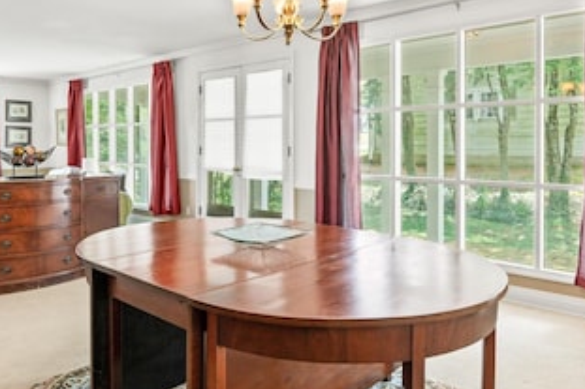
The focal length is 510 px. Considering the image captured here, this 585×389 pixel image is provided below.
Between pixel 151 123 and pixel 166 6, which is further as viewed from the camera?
pixel 151 123

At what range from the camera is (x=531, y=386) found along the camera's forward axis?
2.57 m

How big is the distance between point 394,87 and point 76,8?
2.79m

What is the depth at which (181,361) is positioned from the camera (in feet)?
7.48

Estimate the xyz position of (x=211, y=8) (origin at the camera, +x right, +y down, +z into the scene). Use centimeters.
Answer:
(-70, -161, 416)

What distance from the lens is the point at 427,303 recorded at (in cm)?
138

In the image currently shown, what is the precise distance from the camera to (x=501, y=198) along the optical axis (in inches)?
151

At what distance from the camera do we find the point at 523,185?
12.1 feet

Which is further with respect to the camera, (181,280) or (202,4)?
(202,4)

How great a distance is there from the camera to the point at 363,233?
7.63ft

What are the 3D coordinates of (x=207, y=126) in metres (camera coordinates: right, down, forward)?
(-1.01, -0.81, 5.81)

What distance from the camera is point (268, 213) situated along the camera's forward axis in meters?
5.33

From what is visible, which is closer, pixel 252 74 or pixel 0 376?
pixel 0 376

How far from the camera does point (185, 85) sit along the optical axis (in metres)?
6.03

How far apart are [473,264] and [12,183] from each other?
11.2ft

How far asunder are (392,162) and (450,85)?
77 cm

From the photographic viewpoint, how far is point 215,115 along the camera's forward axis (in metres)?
5.70

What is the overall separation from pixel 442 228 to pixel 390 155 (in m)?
0.71

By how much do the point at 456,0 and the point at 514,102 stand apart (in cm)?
87

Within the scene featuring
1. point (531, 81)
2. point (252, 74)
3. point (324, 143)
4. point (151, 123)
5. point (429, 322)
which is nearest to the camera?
point (429, 322)

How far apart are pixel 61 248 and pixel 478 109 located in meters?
3.46

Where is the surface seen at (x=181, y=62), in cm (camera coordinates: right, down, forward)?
(-139, -164, 603)

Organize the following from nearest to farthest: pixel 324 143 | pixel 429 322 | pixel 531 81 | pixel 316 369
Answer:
pixel 429 322 < pixel 316 369 < pixel 531 81 < pixel 324 143
